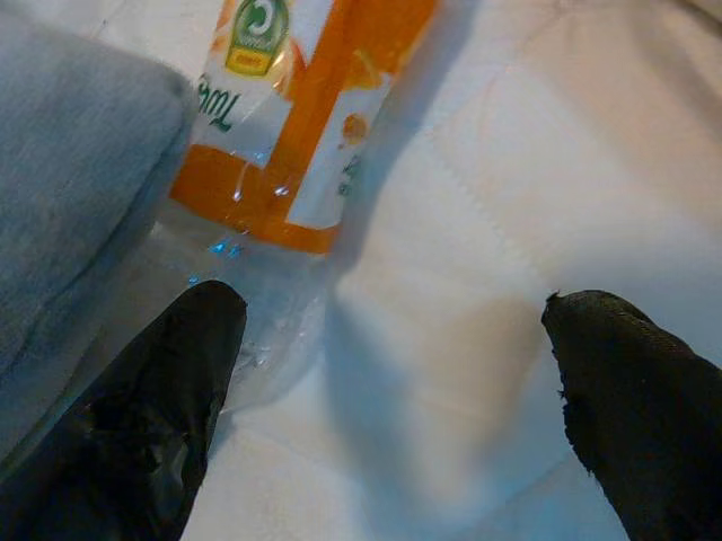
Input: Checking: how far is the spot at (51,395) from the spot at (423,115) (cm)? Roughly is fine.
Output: 12 centimeters.
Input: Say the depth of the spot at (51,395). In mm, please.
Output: 101 millimeters.
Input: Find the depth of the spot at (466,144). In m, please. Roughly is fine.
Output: 0.13 meters.
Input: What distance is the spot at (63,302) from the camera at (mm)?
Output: 90 millimeters.
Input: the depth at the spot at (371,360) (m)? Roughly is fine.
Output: 0.13 meters.
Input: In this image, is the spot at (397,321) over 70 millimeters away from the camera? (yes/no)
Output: Yes.
